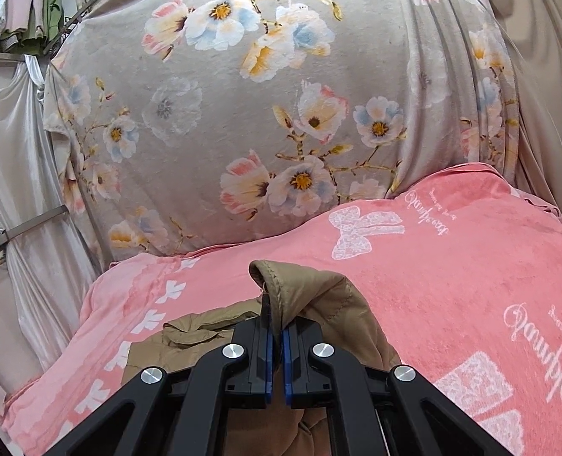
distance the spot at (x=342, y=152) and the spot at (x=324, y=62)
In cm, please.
28.6 cm.
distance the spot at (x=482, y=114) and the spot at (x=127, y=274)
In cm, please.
135.8 cm.
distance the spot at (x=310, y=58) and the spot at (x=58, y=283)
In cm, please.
113.8 cm.
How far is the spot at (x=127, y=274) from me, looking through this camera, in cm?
84.9 cm.
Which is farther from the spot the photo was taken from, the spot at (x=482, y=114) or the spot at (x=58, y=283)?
The spot at (x=58, y=283).
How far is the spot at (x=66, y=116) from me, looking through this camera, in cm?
68.5 cm.
